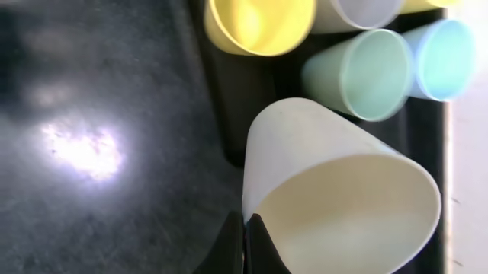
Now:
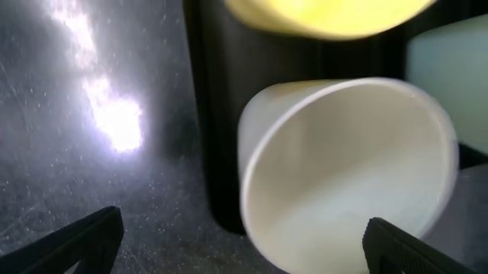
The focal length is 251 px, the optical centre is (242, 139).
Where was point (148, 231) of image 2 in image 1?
[160, 190]
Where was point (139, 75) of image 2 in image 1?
[152, 88]
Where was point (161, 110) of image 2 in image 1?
[166, 108]
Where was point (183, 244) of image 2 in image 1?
[183, 197]
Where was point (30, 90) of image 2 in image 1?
[89, 101]
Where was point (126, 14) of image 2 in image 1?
[144, 55]
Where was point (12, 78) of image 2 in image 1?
[79, 95]
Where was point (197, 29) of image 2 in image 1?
[184, 60]
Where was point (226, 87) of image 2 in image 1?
[202, 91]
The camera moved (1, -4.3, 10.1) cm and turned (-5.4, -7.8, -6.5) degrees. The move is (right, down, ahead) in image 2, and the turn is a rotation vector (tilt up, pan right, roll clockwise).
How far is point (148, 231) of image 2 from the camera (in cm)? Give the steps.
Match in image 1: (160, 190)
Lens distortion: small
With the camera's turn undone = (160, 190) rotated by (5.4, 7.8, 6.5) degrees = (194, 157)
Shift in y = 157 − 231 = -74 px
Pixels from centre = 157 − 139 = 18 px
Depth = (focal length × move down − pixels from centre × move ahead) ÷ shift = (251 × (-4.3) − 18 × 10.1) ÷ (-74) = (-1079.3 − 181.8) ÷ (-74) = -1261.1 ÷ (-74) = 17.0 cm
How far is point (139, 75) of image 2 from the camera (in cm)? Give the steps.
Match in image 1: (152, 88)
Lens distortion: small
With the camera's turn undone = (152, 88) rotated by (5.4, 7.8, 6.5) degrees = (195, 57)
Shift in x = 195 − 139 = 56 px
Pixels from centre = 195 − 242 = -47 px
Depth = (focal length × move right − pixels from centre × move ahead) ÷ shift = (251 × 1 − (-47) × 10.1) ÷ 56 = (251 − (-474.7)) ÷ 56 = 725.7 ÷ 56 = 13.0 cm
